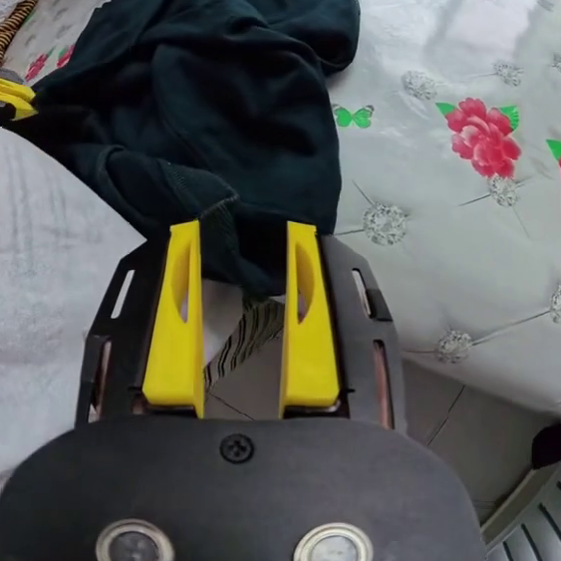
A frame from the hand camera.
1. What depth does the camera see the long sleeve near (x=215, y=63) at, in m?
0.199
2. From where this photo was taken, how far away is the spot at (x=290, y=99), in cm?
21.2
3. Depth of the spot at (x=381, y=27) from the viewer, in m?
0.219
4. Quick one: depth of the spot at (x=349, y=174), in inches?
8.9
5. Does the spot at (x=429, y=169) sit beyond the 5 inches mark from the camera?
yes
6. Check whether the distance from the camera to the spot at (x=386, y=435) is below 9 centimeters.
yes
